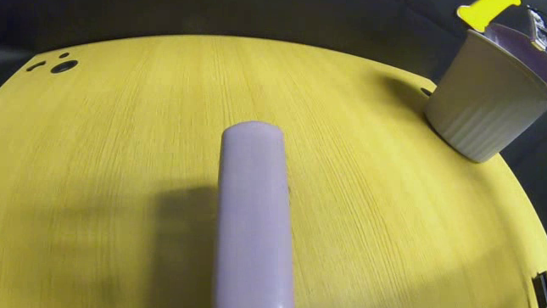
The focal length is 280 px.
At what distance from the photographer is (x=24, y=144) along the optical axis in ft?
0.72

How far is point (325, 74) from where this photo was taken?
48.8cm

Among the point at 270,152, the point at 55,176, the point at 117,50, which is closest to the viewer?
the point at 270,152

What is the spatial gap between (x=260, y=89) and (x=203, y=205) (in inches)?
9.16

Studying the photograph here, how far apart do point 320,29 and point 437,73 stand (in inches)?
16.33

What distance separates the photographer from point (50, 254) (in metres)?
0.14

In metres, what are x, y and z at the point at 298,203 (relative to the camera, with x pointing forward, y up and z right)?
(0.241, -0.050, 0.023)

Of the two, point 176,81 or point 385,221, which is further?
point 176,81

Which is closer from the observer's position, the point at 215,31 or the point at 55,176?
the point at 55,176

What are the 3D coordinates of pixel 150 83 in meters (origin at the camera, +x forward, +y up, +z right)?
(0.348, 0.123, -0.167)

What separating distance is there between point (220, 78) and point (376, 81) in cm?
34.0

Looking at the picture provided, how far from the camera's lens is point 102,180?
21.0 cm

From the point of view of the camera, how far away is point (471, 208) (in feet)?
1.03

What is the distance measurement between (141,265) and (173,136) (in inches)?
6.18

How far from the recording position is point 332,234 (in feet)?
0.73

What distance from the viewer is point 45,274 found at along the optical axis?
13.0 centimetres

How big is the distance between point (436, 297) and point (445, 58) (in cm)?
76.9

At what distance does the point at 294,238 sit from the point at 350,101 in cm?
29.9

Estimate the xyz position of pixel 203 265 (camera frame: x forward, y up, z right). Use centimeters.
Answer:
(17.4, -8.9, -5.1)

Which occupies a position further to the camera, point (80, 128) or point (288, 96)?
point (288, 96)

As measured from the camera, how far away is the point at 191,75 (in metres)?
0.38

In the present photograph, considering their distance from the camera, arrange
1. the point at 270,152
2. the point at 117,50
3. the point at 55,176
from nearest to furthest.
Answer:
the point at 270,152, the point at 55,176, the point at 117,50

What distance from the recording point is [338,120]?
1.211 feet
